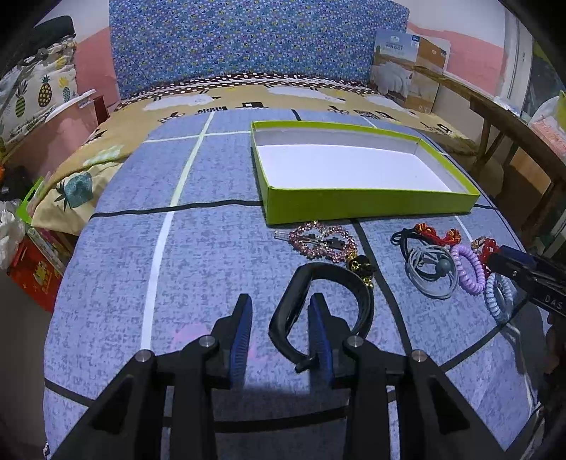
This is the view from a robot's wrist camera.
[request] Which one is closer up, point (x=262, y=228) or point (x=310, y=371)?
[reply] point (x=310, y=371)
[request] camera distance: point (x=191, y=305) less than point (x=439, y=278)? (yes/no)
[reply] Yes
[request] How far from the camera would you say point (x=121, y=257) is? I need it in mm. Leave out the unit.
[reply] 135
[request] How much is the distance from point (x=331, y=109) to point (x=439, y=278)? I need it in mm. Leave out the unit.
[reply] 703
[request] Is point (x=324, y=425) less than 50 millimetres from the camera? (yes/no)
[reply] No
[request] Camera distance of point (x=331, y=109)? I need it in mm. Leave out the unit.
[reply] 641
